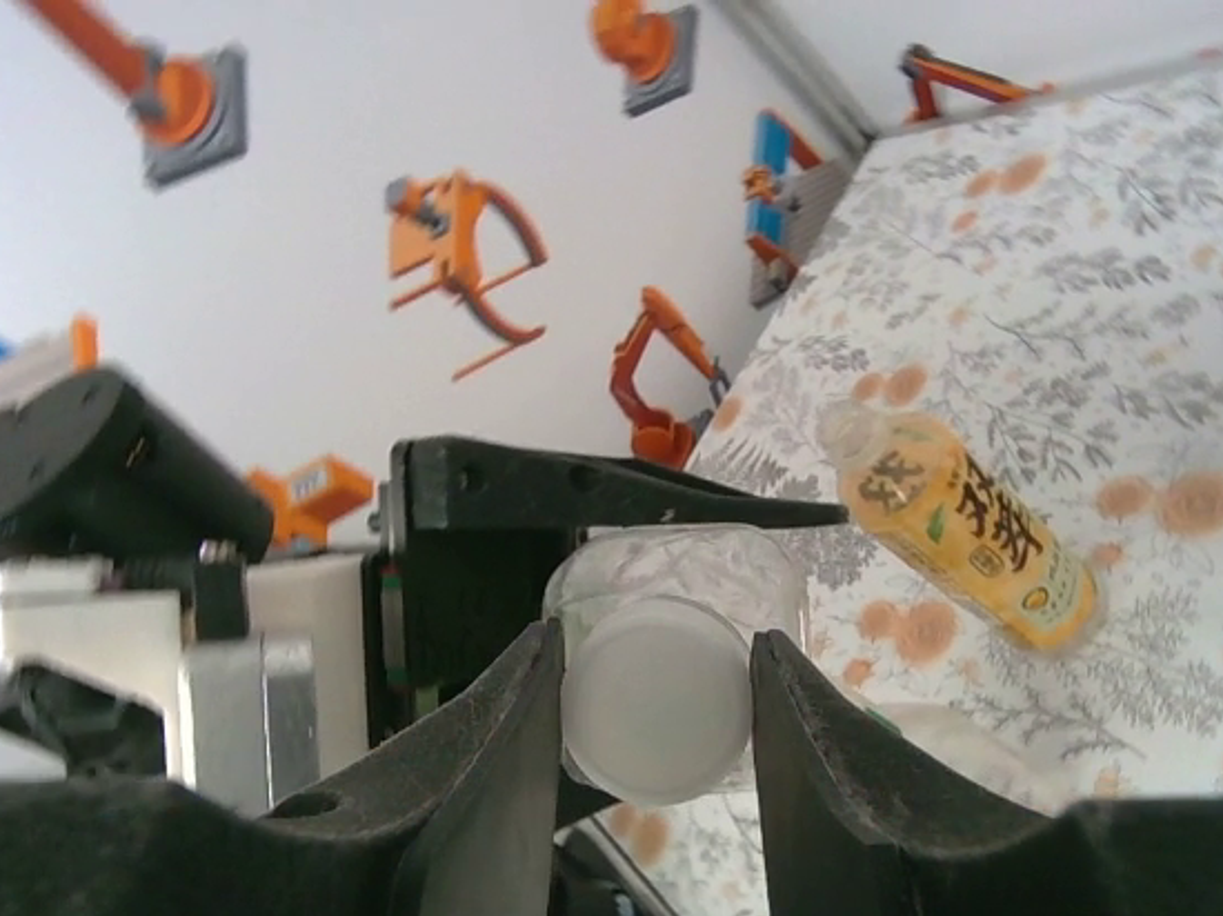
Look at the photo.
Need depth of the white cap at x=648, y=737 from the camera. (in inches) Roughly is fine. about 6 inches
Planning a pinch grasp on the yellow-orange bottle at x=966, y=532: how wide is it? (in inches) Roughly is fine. about 2 inches
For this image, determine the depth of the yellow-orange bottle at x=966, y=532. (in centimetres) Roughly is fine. about 41 centimetres
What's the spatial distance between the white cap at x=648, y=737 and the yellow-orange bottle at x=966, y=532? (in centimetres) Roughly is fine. about 31 centimetres
